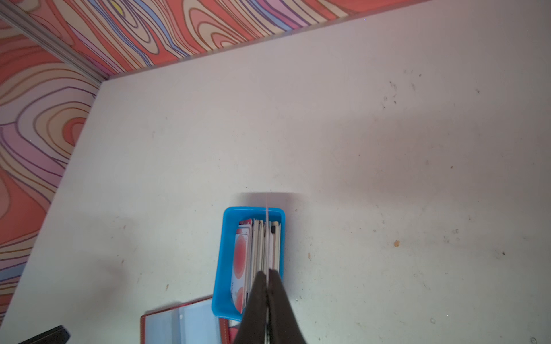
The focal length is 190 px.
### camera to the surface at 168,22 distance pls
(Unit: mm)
Close to 471mm.

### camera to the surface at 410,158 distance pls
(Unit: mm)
Close to 265mm.

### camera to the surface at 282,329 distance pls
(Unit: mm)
Close to 60mm.

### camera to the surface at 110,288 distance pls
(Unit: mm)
Close to 365mm.

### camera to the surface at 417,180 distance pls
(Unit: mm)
Close to 254mm.

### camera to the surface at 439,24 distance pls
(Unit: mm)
Close to 312mm.

